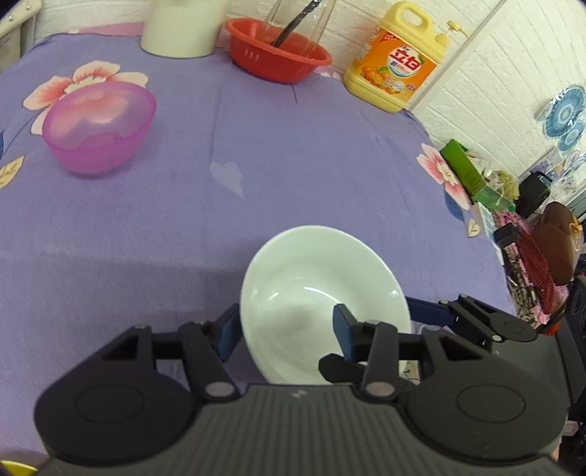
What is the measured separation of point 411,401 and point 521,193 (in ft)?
4.944

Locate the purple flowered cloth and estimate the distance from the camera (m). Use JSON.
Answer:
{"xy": [256, 147], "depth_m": 0.269}

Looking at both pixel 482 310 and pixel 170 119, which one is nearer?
pixel 482 310

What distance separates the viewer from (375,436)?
0.145 ft

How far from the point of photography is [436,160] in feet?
1.626

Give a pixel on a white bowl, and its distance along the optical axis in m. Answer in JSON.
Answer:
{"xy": [315, 293], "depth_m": 0.180}

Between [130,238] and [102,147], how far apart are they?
0.226ft

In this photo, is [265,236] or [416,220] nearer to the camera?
[265,236]

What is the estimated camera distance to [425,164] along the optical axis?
45.3cm

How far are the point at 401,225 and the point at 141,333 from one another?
11.61 inches

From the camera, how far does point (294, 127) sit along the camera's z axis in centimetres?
31.9

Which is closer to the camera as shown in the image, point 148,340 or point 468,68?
point 148,340

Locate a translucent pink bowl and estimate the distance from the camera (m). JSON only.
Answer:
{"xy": [97, 126], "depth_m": 0.191}

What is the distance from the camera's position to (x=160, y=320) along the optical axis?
149mm

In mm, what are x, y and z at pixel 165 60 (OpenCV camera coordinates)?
(-198, -266, 293)

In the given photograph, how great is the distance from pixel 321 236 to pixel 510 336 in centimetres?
16.0

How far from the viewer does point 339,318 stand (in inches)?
5.11

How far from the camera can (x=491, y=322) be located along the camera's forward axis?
16.7 centimetres

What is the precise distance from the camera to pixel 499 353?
13.3cm

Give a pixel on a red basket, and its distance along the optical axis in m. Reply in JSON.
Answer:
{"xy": [278, 55], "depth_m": 0.314}

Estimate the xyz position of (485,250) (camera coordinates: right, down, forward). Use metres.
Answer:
(0.314, 0.012, 0.392)

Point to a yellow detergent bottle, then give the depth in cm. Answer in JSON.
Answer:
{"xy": [396, 62], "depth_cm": 41.4}
